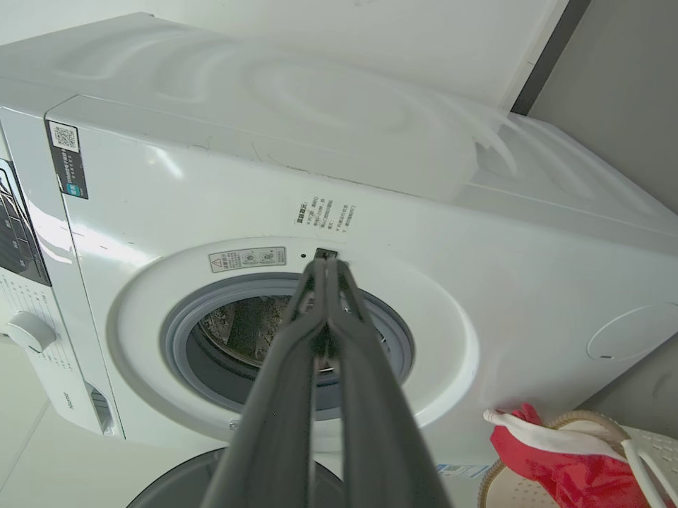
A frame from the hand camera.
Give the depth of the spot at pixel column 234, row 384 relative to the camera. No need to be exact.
578mm.
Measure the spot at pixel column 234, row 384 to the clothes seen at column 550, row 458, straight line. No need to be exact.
462mm.
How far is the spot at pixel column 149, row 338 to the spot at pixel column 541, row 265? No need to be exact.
461mm.
